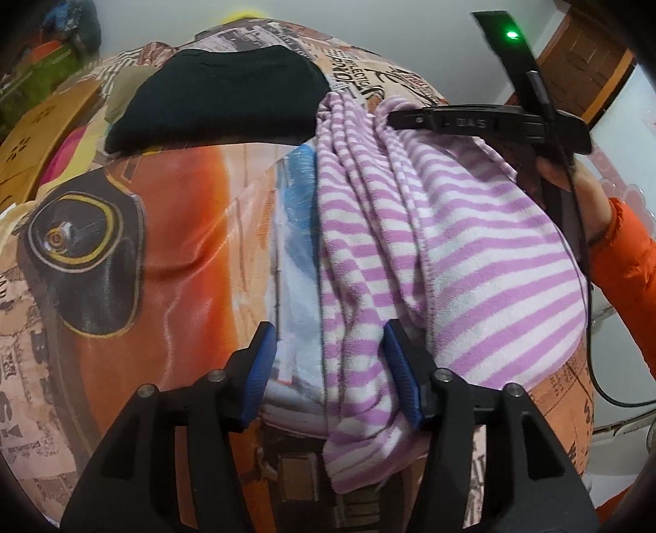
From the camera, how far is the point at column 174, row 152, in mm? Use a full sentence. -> The point at column 174, row 152 appears at a camera distance of 175 mm.
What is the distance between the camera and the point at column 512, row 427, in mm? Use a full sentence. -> Along the camera's viewing axis, the point at column 512, row 427 is 47 mm out.
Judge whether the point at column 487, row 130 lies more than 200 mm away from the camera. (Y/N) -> N
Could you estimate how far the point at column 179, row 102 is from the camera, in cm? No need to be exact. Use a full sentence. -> In this image, the depth of the point at column 179, row 102 is roughly 18 cm.
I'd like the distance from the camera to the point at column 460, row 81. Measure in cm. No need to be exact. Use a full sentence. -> Measured from the camera, the point at column 460, row 81 is 136 cm away.
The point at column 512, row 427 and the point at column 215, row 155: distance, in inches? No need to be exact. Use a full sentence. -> distance from the point at column 512, row 427 to the point at column 215, row 155 is roughly 10 in
